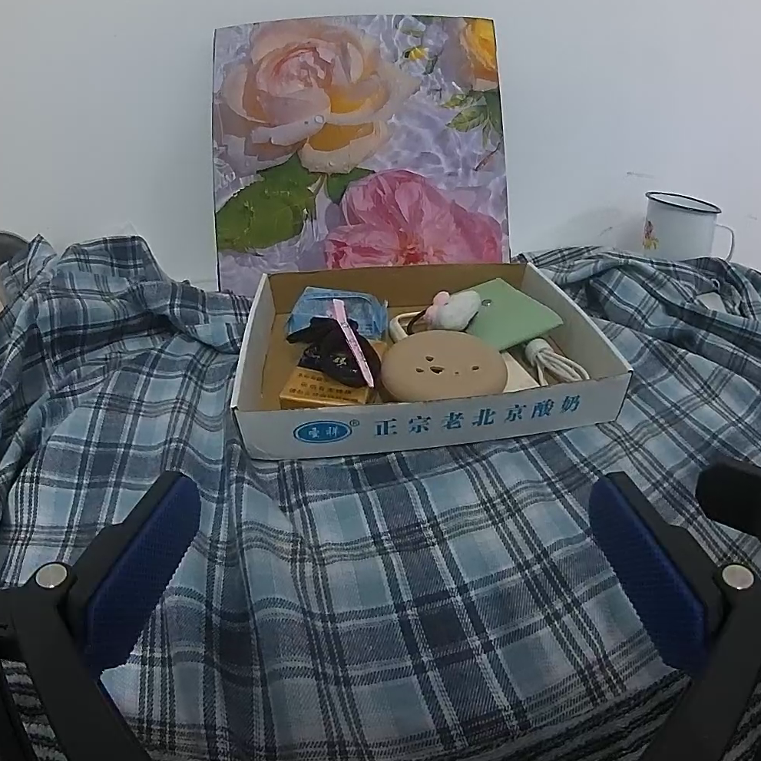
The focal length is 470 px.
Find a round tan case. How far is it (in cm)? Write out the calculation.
Position in the image: (445, 366)
Edges: (381, 370), (502, 359)
Span in pixels = sqrt((502 - 381)^2 + (370 - 359)^2) = 121 px
Physical span ≈ 8.0 cm
Distance from the camera = focal length * physical span / span in pixels = 470 * 8.0 / 121 = 31.1 cm
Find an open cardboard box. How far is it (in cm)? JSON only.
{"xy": [435, 428], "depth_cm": 26.4}
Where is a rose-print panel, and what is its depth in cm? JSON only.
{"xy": [358, 143], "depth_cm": 43.9}
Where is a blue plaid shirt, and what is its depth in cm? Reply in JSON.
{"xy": [397, 558], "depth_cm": 20.5}
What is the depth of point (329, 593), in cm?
18.6
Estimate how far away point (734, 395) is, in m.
0.291
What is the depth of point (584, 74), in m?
0.518
